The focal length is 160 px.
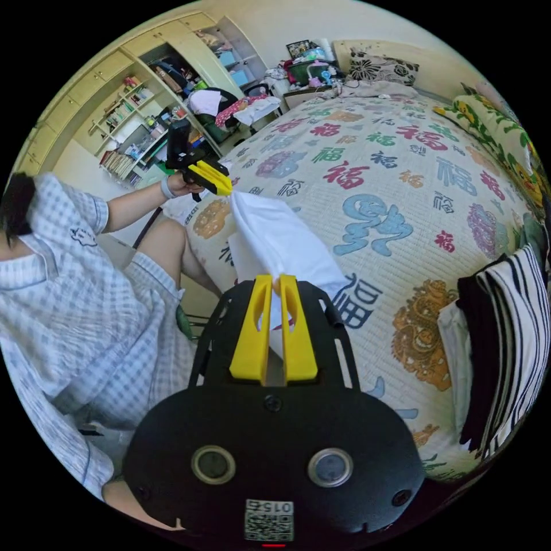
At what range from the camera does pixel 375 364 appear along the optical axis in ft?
0.684

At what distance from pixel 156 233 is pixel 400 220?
777 millimetres

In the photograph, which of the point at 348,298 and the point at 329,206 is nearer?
the point at 348,298

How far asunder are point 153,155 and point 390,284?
2.831 metres

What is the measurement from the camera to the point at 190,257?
608mm

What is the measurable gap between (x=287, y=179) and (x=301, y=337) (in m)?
0.514

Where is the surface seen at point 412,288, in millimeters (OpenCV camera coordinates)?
(245, 18, 222)

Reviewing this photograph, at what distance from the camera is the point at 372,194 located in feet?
1.030

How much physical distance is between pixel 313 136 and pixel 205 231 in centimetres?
60.1

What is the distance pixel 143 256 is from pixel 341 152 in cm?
75.4

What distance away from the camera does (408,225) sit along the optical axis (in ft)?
0.841

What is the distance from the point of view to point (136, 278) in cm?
39.4

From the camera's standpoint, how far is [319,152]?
1.480 ft

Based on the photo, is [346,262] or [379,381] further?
[346,262]

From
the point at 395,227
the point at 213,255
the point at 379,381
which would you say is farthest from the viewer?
the point at 213,255

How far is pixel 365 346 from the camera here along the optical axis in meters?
0.226

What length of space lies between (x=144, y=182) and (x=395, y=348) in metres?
2.754

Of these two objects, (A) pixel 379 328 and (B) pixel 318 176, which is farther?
(B) pixel 318 176

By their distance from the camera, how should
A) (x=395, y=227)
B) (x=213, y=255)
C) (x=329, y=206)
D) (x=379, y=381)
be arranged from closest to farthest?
(x=379, y=381)
(x=395, y=227)
(x=329, y=206)
(x=213, y=255)

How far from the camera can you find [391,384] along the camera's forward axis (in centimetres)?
18.4

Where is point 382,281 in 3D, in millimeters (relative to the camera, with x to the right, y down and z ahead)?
(195, 6, 251)

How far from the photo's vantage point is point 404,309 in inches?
8.56

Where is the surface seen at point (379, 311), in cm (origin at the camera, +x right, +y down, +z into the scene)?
(18.1, 5.8, 23.7)
